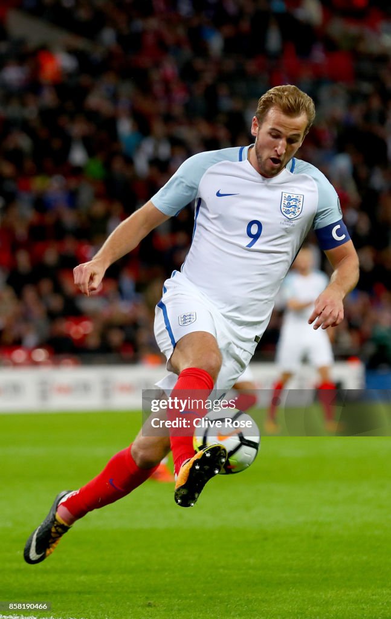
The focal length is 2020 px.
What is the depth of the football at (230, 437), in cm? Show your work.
Edge pixels: (226, 407), (226, 475)
Physical span ~ 26.7 cm
Span in pixels = 475 - 407 = 68 px
Distance from the camera = focal length * physical span / span in pixels = 2020 * 26.7 / 68 = 793.1 cm
